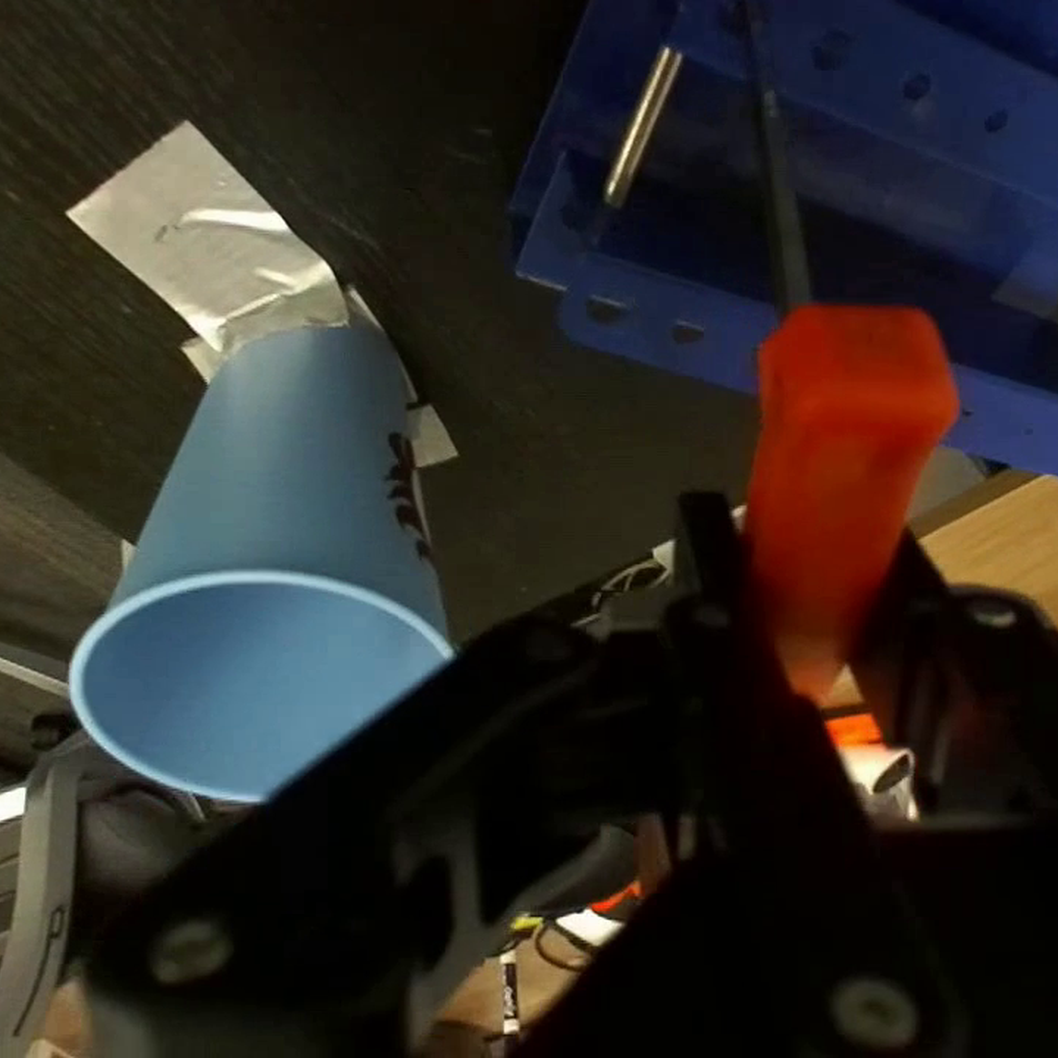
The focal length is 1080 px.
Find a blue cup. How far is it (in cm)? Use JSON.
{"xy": [288, 470], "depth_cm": 26.3}
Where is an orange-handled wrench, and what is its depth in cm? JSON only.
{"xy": [854, 397], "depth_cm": 12.0}
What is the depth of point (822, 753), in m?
0.09
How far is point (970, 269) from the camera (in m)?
0.35
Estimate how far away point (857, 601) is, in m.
0.14
